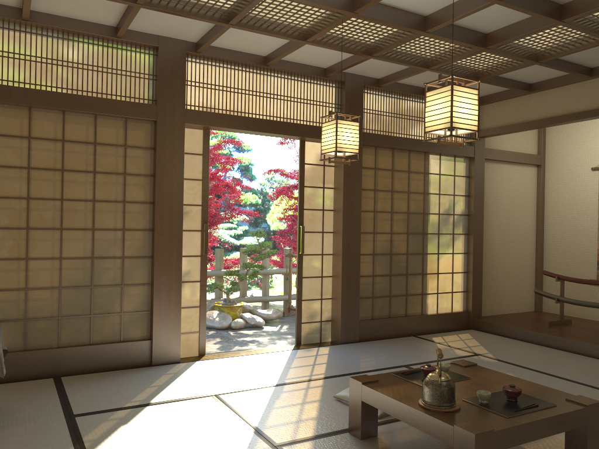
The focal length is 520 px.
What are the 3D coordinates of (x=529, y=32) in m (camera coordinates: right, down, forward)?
(1.88, -1.57, 4.23)

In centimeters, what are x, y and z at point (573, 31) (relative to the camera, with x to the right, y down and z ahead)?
(233, -164, 441)

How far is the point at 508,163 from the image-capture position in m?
7.14

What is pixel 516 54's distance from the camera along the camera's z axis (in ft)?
15.8

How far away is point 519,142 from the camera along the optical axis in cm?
725

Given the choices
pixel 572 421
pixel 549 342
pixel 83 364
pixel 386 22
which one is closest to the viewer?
pixel 572 421

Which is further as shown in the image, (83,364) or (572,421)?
(83,364)

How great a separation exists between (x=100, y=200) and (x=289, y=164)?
7.92 m

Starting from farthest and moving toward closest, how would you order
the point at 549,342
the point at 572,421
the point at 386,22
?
the point at 549,342 > the point at 386,22 > the point at 572,421

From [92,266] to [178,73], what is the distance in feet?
6.25

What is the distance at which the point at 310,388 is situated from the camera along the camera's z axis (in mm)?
4118

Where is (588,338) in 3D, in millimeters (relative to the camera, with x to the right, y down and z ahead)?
(3141, 1235, 5632)

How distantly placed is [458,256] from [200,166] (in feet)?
11.7

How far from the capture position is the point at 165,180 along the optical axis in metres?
4.74

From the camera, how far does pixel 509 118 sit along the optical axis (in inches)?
250

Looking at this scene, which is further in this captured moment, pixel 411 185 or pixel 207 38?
pixel 411 185

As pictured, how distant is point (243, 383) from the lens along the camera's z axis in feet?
13.8

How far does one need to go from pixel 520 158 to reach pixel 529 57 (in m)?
2.50

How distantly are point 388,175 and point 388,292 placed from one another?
138cm

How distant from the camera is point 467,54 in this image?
4793 mm

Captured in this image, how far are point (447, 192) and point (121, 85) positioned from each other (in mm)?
4073

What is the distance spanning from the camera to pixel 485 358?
5197 mm
